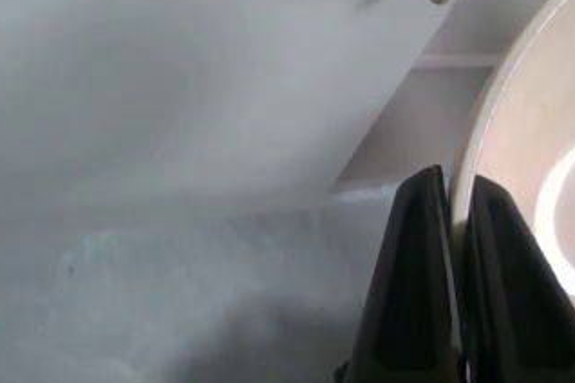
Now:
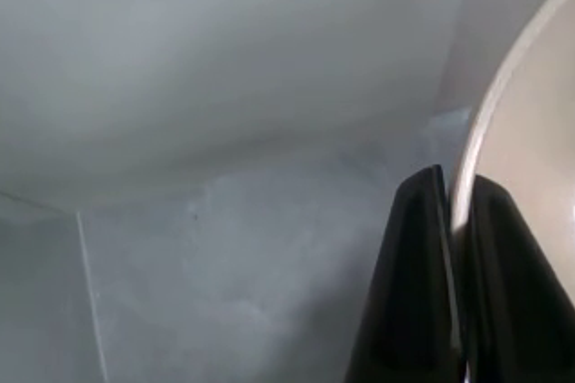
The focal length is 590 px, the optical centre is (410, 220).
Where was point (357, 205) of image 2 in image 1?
[241, 268]
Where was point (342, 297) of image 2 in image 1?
[219, 357]
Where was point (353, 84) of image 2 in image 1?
[278, 159]
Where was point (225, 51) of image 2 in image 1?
[189, 119]
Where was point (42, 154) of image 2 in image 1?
out of view
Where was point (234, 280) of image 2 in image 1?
[106, 336]
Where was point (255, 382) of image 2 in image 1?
out of view
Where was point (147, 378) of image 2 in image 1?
out of view
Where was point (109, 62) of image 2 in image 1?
[87, 115]
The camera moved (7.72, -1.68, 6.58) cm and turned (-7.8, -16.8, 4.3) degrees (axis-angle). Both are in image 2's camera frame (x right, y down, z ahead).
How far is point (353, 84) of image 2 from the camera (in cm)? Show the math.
Match in image 1: (278, 159)
Lens distortion: small
With the camera's turn undone = (278, 159) rotated by (7.8, 16.8, -4.3) degrees = (445, 82)
Parallax in x = 445 - 353 = 92 px
Pixels from centre = 445 - 410 = 35 px
Depth = (focal length · move right - pixels from centre · move ahead) / parallax = (590 · 7.72 - 35 · 6.58) / 92 = (4554.8 - 230.3) / 92 = 4324.5 / 92 = 47.0 cm
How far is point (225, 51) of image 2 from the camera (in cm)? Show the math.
Match in image 1: (189, 119)
Lens distortion: small
With the camera's turn undone = (189, 119) rotated by (7.8, 16.8, -4.3) degrees = (358, 53)
Parallax in x = 358 - 225 = 133 px
Pixels from centre = 358 - 410 = -52 px
Depth = (focal length · move right - pixels from centre · move ahead) / parallax = (590 · 7.72 - (-52) · 6.58) / 133 = (4554.8 - (-342.16)) / 133 = 4896.96 / 133 = 36.8 cm
